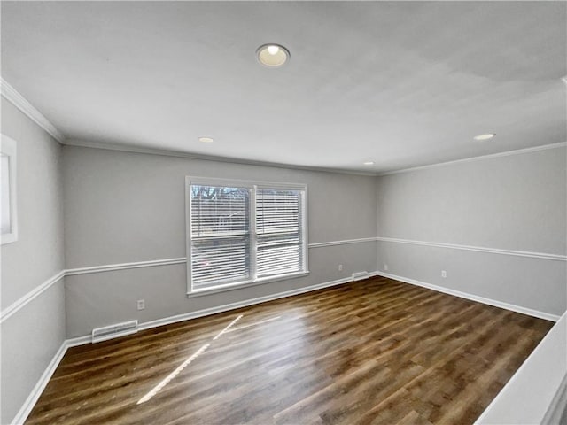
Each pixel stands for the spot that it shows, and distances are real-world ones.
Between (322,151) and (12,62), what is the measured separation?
2.88 metres

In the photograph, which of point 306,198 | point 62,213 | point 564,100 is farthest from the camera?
point 306,198

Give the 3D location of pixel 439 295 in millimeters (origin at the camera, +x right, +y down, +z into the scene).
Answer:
(2756, 1460, 4121)

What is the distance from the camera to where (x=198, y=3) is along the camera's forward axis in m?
0.93

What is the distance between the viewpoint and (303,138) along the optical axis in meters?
2.70

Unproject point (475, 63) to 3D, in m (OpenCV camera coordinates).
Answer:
(1.10, -0.86, 1.35)

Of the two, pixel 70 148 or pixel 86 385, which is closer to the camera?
pixel 86 385

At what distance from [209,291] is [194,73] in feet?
9.58

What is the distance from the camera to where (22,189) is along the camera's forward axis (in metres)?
1.78

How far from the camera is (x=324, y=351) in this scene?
8.22 ft

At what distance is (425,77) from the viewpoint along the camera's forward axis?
1490 mm

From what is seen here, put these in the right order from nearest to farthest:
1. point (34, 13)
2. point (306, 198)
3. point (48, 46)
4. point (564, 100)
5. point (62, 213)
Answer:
point (34, 13), point (48, 46), point (564, 100), point (62, 213), point (306, 198)

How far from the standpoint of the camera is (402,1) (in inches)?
36.6

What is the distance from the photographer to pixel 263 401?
6.09ft

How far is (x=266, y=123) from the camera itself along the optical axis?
2.23 metres

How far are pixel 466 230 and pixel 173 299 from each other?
15.8 feet

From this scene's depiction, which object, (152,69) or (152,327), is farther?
(152,327)

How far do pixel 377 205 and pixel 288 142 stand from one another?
349cm

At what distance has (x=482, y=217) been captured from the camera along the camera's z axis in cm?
382

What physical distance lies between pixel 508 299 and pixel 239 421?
13.6 feet

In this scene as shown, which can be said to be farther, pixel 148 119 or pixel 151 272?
pixel 151 272

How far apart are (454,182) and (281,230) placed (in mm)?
3187

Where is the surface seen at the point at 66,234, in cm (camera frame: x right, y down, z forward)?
(-245, 25, 264)
